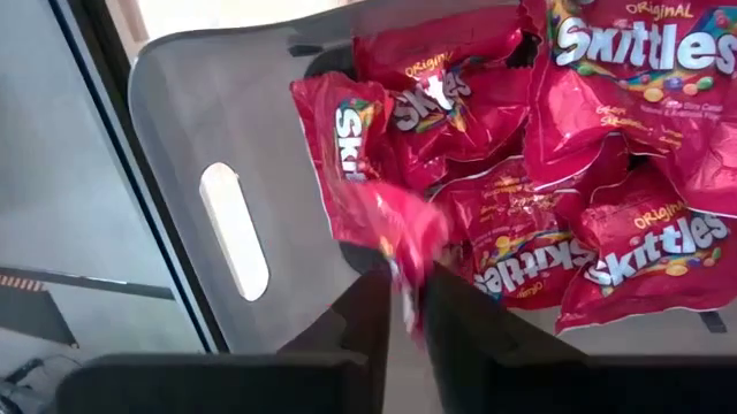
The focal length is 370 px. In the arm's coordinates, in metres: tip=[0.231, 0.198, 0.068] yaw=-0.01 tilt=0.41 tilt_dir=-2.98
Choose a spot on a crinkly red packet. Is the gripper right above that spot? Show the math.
Crinkly red packet: pixel (663, 245)
Going straight down, the gripper lands at: (440, 218)
Gap right in the image ≈ 0.074 m
Gap up in the image ≈ 0.002 m
Image right, in the arm's axes = (cos(yaw), sin(yaw)) = (cos(-0.01), sin(-0.01)) = (1.000, -0.010)
Image up, in the arm's axes = (-sin(yaw), cos(yaw)) = (0.010, 1.000)
Move = gap right × image right + gap up × image up = 0.074 × (1.000, -0.010) + 0.002 × (0.010, 1.000) = (0.074, 0.001) m
New position = tip + move = (0.231, 0.198) + (0.074, 0.001) = (0.305, 0.199) m
Distance to move = √(0.074² + 0.001²) = 0.074 m
Lined up (within 0.02 m)? 0.074 ≥ 0.02, so no
